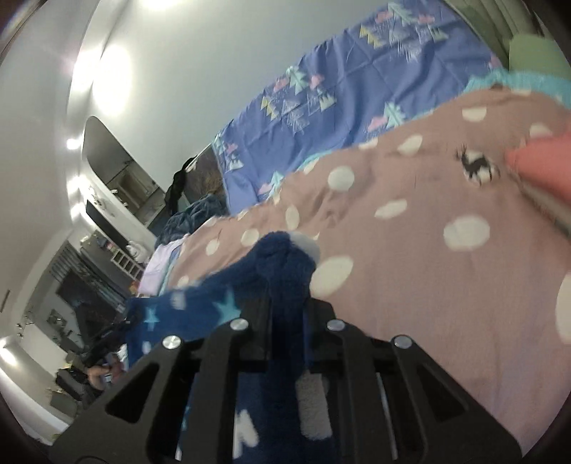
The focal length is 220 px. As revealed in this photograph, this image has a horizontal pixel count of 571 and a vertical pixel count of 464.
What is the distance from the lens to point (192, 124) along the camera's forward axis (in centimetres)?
126.8

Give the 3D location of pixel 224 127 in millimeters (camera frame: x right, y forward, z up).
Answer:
(-349, 1122, 567)

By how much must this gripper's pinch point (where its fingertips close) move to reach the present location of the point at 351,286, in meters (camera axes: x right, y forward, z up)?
(0.082, 0.134, -0.038)

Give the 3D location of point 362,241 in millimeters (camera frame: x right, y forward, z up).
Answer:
(119, 328, -22)

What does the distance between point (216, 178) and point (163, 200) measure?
2775mm

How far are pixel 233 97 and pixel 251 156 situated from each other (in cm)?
39.4

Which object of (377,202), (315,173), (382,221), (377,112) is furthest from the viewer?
(377,112)

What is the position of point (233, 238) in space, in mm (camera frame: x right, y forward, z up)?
(-196, 801, -44)

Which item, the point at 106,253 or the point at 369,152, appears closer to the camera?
the point at 369,152

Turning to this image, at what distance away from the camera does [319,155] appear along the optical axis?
2.247ft

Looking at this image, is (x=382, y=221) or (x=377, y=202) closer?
(x=382, y=221)

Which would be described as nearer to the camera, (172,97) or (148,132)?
(172,97)

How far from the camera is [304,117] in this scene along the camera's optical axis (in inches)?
34.03

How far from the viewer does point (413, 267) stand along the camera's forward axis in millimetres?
222

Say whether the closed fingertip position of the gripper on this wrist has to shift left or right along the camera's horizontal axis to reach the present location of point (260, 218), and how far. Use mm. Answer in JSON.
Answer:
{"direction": "left", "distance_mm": 96}

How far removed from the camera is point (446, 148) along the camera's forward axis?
0.347 m

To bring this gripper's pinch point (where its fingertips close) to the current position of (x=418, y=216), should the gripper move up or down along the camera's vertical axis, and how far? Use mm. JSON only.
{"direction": "up", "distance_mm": 53}

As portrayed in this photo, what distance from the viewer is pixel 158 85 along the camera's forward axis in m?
1.111

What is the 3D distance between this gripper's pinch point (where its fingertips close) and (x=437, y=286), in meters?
0.166

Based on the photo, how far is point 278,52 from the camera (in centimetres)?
84.1

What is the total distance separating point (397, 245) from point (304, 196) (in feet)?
1.229

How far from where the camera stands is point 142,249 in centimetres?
289.6

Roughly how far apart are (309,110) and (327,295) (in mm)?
816

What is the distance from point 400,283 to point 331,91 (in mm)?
829

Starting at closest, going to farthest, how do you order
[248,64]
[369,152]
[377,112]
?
1. [369,152]
2. [377,112]
3. [248,64]

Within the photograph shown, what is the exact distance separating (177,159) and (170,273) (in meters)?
1.048

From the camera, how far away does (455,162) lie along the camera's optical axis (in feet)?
1.050
